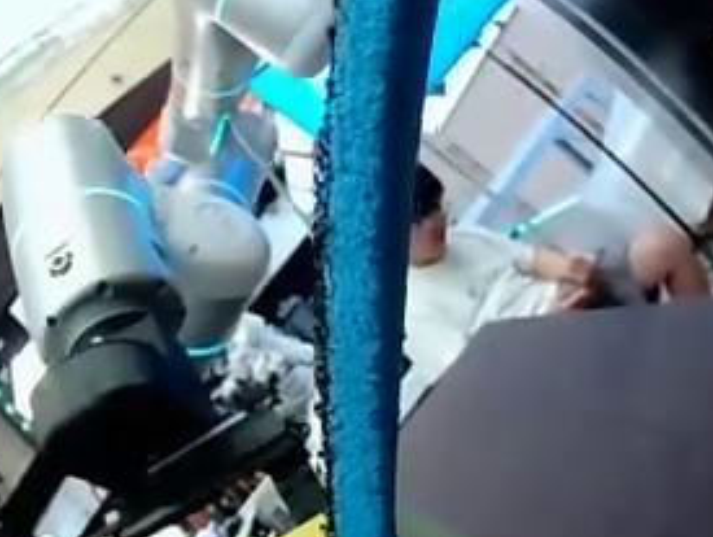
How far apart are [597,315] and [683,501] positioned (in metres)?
0.358

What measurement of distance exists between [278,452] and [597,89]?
260.0 centimetres

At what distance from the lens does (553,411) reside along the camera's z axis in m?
0.549

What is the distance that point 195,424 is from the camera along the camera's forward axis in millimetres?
236

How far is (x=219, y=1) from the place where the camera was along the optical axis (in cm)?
37.7

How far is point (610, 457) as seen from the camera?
39.6cm

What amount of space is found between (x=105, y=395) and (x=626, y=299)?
1.366m

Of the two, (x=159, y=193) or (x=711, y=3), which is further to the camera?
(x=711, y=3)

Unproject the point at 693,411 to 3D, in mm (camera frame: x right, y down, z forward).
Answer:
(247, 102, 338)

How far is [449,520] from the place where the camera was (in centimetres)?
56.9

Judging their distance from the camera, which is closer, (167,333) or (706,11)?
(167,333)

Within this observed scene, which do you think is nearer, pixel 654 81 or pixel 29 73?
pixel 654 81

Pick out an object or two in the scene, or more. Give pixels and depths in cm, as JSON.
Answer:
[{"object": "insole", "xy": [379, 180], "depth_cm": 4.7}]

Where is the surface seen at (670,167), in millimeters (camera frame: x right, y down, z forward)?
(1127, -379, 1730)

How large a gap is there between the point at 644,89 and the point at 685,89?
14.6 centimetres

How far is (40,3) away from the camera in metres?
4.256

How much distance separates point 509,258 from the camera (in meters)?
1.545

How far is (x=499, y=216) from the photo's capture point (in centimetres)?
212.5
